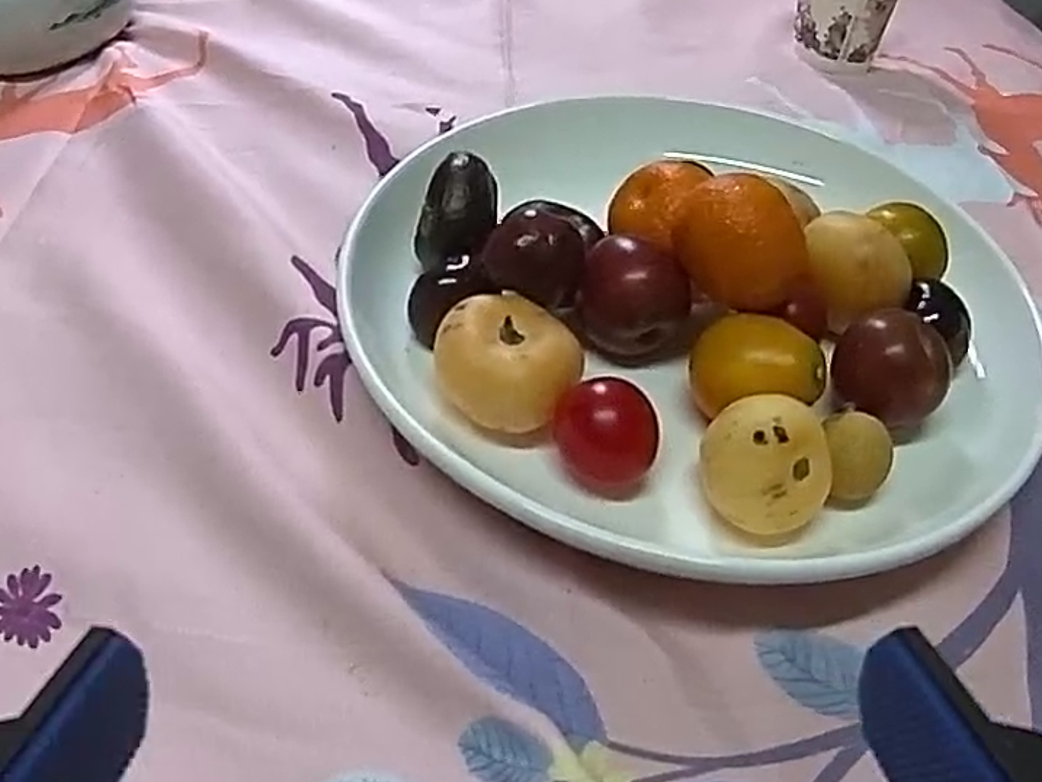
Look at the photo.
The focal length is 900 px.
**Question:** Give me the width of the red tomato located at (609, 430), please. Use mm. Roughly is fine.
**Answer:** Best guess: 30 millimetres.

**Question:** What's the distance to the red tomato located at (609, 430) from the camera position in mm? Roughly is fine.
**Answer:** It's 253 millimetres away.

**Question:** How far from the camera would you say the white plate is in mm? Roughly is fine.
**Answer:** 269 millimetres or so.

